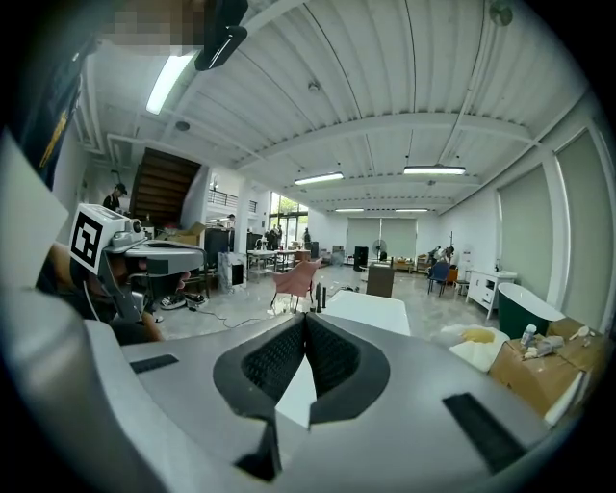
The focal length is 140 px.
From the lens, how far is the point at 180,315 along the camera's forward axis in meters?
1.586

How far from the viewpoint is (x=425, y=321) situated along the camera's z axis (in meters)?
1.826

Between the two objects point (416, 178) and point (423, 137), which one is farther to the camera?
point (416, 178)

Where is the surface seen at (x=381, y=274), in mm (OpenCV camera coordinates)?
(1368, 575, 2488)

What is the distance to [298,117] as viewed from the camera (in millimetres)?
1749

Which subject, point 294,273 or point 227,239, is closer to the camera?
point 294,273

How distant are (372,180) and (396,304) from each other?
3.128m

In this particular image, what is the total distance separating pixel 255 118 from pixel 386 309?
9.913 feet

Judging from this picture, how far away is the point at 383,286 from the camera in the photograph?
245.8 cm

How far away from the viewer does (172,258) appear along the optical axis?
0.148 metres

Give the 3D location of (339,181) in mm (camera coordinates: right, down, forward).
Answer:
(877, -1724, 3794)

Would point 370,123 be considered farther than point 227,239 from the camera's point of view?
No

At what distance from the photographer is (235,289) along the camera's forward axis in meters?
2.819

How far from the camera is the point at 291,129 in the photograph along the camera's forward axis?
2003mm

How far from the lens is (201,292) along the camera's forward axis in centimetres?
245.0

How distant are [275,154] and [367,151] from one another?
1.735 metres

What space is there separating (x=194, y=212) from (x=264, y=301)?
258.0 cm
